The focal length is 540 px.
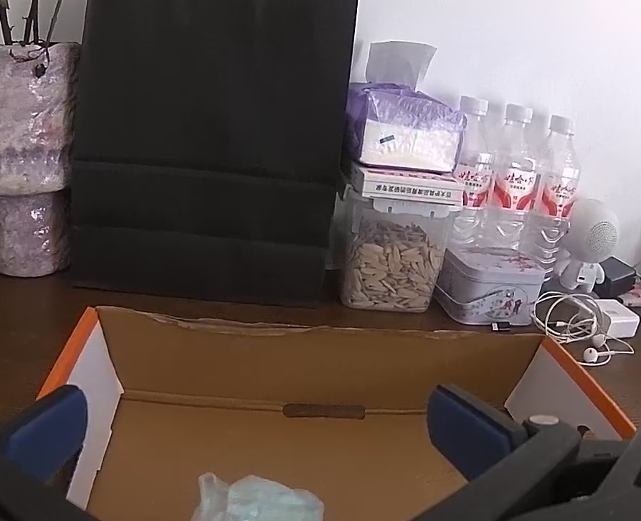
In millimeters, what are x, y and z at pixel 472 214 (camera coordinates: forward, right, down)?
(596, 174, -51)

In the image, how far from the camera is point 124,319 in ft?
1.069

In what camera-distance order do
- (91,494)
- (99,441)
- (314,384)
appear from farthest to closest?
1. (314,384)
2. (99,441)
3. (91,494)

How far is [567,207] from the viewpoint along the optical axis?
611mm

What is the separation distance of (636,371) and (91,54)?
0.623m

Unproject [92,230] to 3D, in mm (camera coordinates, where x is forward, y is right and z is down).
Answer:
(486, -220, -30)

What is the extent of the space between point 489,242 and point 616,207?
0.247 metres

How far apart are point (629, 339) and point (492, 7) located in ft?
1.381

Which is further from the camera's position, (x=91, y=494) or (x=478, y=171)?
(x=478, y=171)

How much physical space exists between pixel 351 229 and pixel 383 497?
0.275m

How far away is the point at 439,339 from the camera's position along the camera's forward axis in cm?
36.2

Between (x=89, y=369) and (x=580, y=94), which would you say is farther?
(x=580, y=94)

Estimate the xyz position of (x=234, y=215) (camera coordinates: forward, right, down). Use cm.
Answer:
(49.7, -8.0, -4.2)

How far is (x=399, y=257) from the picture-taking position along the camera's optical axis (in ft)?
1.732

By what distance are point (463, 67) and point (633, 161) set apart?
0.297 metres

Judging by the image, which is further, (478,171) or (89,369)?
(478,171)

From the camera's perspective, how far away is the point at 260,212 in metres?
0.498

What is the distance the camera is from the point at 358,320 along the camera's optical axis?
525 mm

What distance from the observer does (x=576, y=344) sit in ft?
1.710

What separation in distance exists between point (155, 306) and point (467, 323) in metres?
0.315

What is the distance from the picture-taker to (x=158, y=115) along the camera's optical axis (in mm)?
461

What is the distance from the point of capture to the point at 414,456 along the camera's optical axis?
337mm

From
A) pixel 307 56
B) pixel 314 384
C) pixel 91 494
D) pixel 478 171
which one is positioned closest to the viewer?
pixel 91 494
